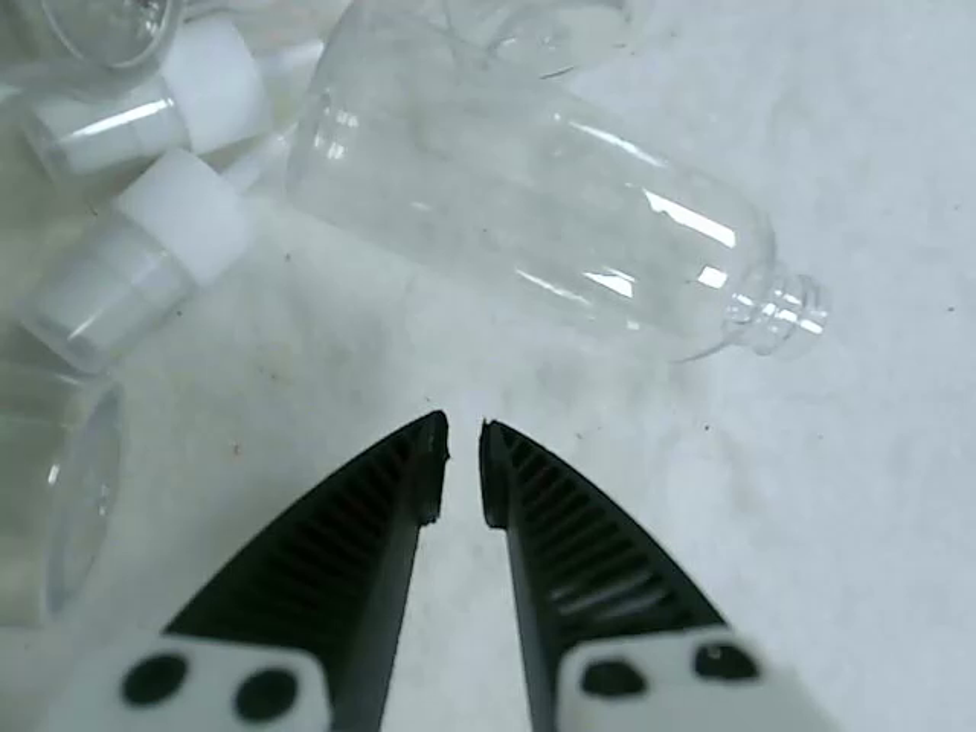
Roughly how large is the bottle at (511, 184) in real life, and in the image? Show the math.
Physical span ≈ 14.9 cm
Edge pixels: (312, 91), (821, 330)
Span in the image = √((821 − 312)² + (330 − 91)²) = 562 px
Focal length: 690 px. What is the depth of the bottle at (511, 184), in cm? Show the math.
Distance = focal length × physical span / span in the image = 690 × 14.9 / 562 = 18.3 cm
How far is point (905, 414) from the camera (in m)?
0.202
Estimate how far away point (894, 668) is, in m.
0.202
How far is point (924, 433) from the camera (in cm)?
20.4
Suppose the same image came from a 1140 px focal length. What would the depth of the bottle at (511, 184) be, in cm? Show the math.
Distance = focal length × physical span / span in the image = 1140 × 14.9 / 562 = 30.2 cm
